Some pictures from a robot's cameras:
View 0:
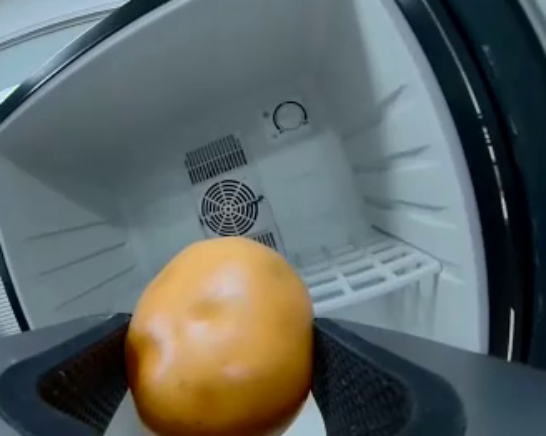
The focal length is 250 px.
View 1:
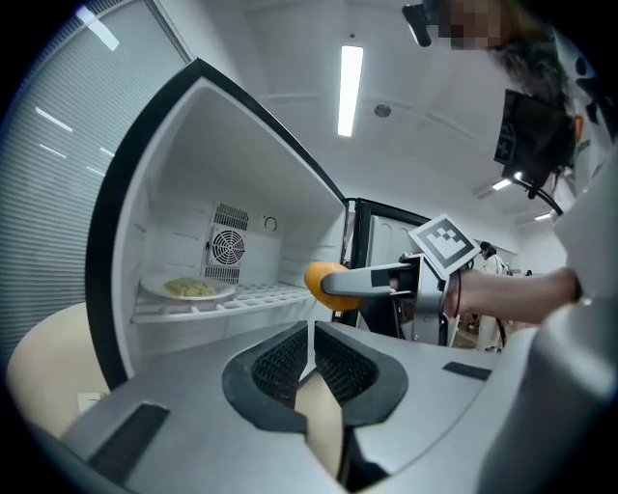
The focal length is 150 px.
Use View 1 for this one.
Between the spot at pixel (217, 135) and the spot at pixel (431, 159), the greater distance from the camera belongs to the spot at pixel (431, 159).
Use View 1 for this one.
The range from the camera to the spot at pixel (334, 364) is 7.8 cm.
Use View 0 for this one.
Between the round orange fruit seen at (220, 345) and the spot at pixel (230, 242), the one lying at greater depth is the spot at pixel (230, 242).
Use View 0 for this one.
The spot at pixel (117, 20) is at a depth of 12.3 cm.
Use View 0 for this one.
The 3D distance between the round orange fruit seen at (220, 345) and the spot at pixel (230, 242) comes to 3.7 cm.
